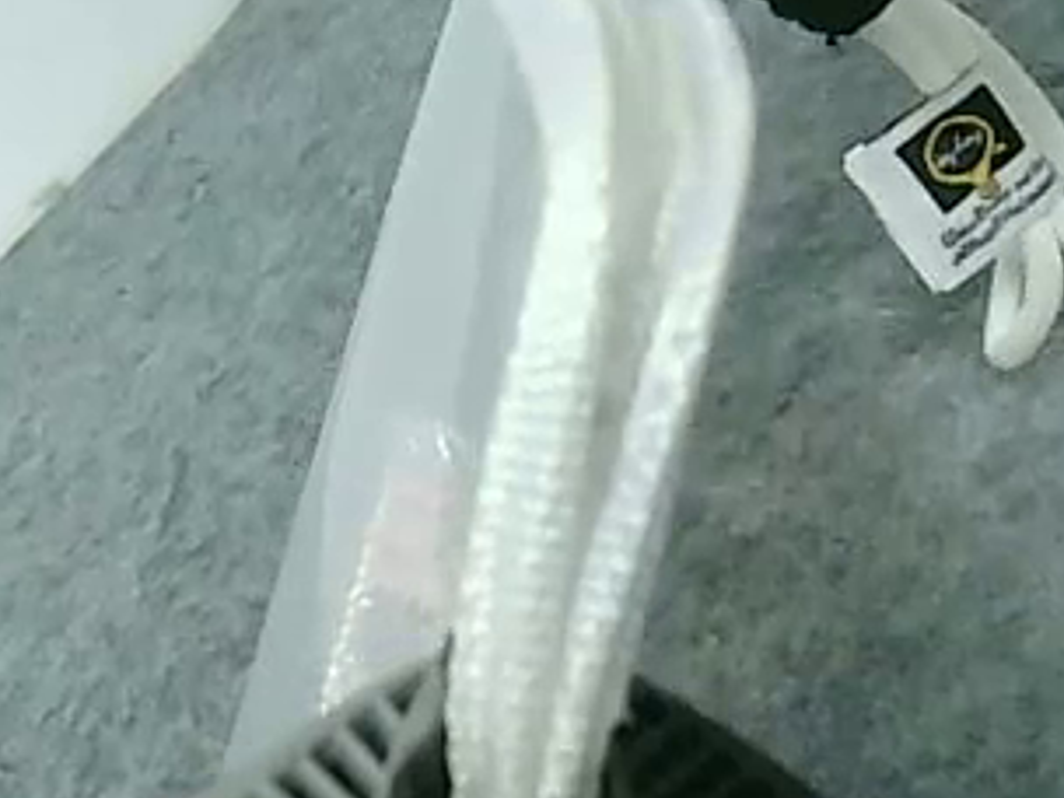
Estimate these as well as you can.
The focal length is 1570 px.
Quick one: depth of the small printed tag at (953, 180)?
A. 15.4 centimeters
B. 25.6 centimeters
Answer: B. 25.6 centimeters
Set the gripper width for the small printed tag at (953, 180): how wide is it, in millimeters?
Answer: 26 millimeters
